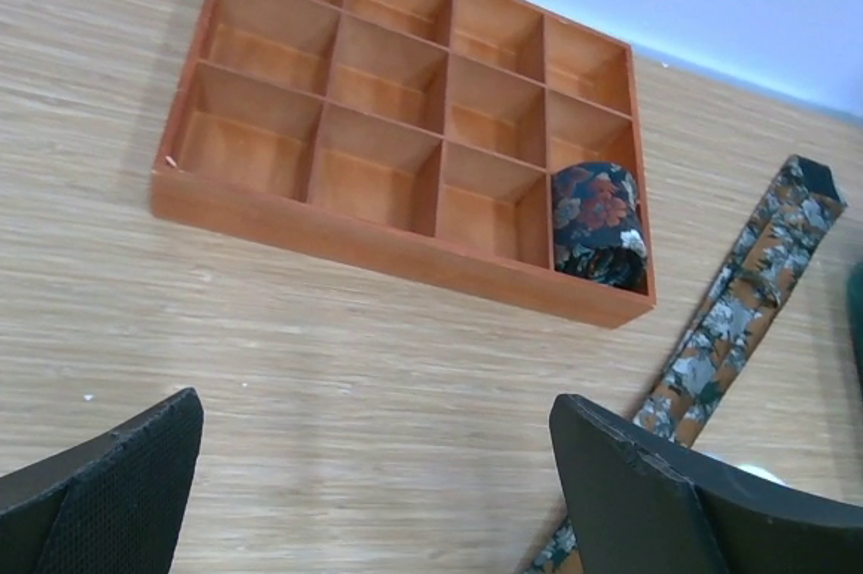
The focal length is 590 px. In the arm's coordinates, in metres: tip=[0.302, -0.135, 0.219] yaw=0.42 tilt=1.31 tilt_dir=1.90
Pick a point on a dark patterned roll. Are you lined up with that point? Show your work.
Dark patterned roll: pixel (598, 232)
Going straight down, the gripper lands at: (261, 511)
Offset right in the picture ≈ 0.189 m
Offset up in the picture ≈ 0.173 m
Picture right, in the arm's axes = (cos(yaw), sin(yaw)) = (cos(0.42), sin(0.42)) = (0.913, 0.408)
Picture up, in the arm's axes = (-sin(yaw), cos(yaw)) = (-0.408, 0.913)
Move = offset right · picture right + offset up · picture up = 0.189 · (0.913, 0.408) + 0.173 · (-0.408, 0.913) = (0.102, 0.235) m
Goal = tip + move = (0.302, -0.135) + (0.102, 0.235) = (0.404, 0.100) m
Length of the move = √(0.102² + 0.235²) = 0.256 m
Lined up (within 0.02 m)? 0.256 ≥ 0.02, so no
